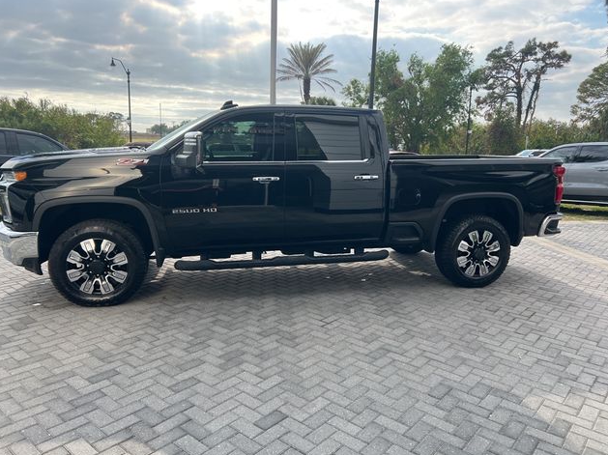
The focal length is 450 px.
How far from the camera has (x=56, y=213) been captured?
4727 millimetres

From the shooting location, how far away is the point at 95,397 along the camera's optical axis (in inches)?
125

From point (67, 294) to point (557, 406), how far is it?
4598mm

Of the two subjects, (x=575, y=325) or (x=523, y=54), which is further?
(x=523, y=54)

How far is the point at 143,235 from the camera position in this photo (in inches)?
204

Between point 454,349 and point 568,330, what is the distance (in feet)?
4.44

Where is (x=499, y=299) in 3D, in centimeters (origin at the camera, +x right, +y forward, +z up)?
(231, 534, -86)

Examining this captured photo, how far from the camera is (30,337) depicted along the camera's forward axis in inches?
163

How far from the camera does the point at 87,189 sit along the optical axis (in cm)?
461

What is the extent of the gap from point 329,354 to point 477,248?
2.75 metres

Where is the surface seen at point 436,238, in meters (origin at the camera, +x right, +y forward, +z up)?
(1.65, 5.63, -0.13)

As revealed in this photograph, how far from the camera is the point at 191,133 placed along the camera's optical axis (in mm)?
4546

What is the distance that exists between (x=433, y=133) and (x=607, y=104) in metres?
13.4

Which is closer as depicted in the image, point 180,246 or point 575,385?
point 575,385

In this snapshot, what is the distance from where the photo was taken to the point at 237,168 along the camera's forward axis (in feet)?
16.0

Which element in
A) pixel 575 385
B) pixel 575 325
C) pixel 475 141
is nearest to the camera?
pixel 575 385

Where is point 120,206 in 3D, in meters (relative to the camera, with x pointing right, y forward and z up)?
(-1.97, 4.85, 0.23)

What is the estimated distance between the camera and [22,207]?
15.1 feet

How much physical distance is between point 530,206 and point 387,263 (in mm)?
2217

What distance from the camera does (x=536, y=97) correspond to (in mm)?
50182

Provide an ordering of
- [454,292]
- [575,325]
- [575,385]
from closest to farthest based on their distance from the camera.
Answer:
[575,385], [575,325], [454,292]

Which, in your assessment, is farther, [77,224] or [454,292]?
[454,292]

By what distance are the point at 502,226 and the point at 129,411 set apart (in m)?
4.75
